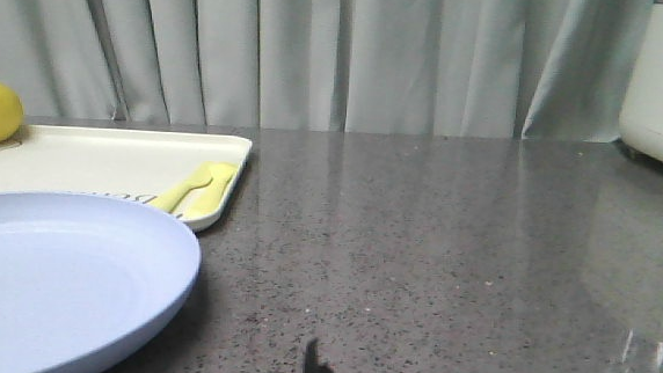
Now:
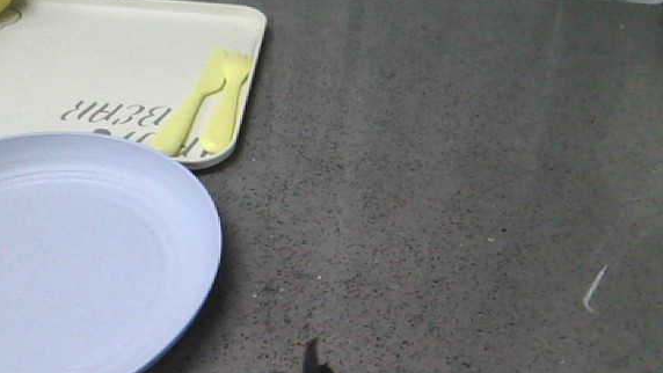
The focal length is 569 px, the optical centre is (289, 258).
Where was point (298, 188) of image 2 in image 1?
[283, 248]
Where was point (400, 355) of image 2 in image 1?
[404, 372]
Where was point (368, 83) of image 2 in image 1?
[349, 184]
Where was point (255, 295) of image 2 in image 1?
[236, 325]
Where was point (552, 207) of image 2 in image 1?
[547, 262]
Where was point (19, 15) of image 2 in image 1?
[19, 143]
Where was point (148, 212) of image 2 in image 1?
[124, 258]
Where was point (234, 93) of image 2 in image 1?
[220, 186]
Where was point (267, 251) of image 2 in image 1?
[250, 292]
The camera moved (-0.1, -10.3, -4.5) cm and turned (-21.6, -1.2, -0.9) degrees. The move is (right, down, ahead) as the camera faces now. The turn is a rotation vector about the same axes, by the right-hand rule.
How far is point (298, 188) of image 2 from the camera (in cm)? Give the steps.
Match in image 1: (283, 248)
Lens distortion: small
Without the rotation = (283, 248) rotated by (21.6, 1.2, 0.9) degrees = (297, 21)
Shift in y = 21 - 188 = -167 px
Pixels from centre = 21 - 258 = -237 px
Depth = (focal length * move down - pixels from centre * move ahead) / shift = (569 * (-10.3) - (-237) * (-4.5)) / (-167) = (-5860.7 - 1066.5) / (-167) = -6927.2 / (-167) = 41.5 cm
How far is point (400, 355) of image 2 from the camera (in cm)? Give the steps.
Match in image 1: (404, 372)
Lens distortion: small
Without the rotation = (404, 372) rotated by (21.6, 1.2, 0.9) degrees = (416, 157)
Shift in y = 157 - 355 = -198 px
Pixels from centre = 157 - 258 = -101 px
Depth = (focal length * move down - pixels from centre * move ahead) / shift = (569 * (-10.3) - (-101) * (-4.5)) / (-198) = (-5860.7 - 454.5) / (-198) = -6315.2 / (-198) = 31.9 cm
